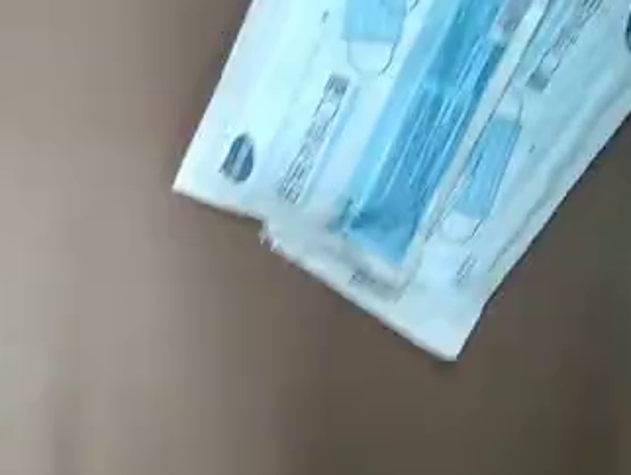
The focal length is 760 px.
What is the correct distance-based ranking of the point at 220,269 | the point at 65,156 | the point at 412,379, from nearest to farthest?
the point at 65,156 → the point at 220,269 → the point at 412,379

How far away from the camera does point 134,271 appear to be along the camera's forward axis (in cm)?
44.4

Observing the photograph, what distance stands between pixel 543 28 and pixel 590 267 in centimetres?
15.3

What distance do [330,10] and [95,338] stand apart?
9.13 inches

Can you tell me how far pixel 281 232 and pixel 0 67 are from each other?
0.601 feet

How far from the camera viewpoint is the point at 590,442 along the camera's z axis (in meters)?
0.534

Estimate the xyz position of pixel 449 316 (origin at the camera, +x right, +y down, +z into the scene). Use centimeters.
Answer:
(8.1, 5.0, 48.1)

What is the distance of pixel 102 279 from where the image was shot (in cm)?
44.1

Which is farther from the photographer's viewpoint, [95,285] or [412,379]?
[412,379]

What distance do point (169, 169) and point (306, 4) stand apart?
11.7 centimetres

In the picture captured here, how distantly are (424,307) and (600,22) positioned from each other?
0.187 meters

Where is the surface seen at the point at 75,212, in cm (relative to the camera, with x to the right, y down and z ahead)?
(-13.9, -1.4, 43.0)

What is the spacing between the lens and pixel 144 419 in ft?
1.526

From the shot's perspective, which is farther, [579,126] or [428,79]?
[579,126]

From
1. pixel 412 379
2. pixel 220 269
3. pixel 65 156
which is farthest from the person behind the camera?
pixel 412 379

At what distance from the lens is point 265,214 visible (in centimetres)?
44.7

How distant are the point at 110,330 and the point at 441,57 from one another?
245 millimetres

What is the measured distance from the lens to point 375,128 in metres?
0.436

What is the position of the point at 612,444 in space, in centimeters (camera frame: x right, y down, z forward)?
(19.9, 14.1, 53.7)

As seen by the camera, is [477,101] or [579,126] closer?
[477,101]

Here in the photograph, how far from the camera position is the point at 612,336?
1.702 ft

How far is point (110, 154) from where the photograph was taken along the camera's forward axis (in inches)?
16.82

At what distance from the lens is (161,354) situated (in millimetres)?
458
